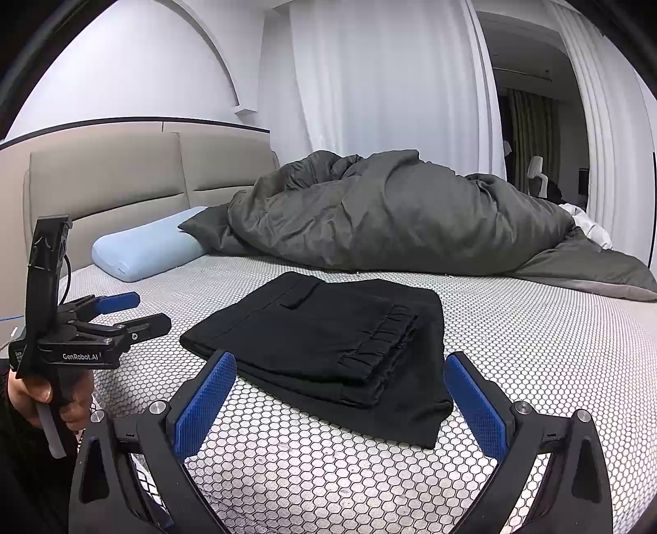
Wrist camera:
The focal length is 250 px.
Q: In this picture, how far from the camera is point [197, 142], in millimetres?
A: About 1156 mm
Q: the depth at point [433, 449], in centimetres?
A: About 17.1 cm
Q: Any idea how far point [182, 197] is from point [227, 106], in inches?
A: About 33.4 in
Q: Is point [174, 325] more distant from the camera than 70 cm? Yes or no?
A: No
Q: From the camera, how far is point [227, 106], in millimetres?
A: About 1398 mm
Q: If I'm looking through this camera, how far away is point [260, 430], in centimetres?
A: About 20.2 cm
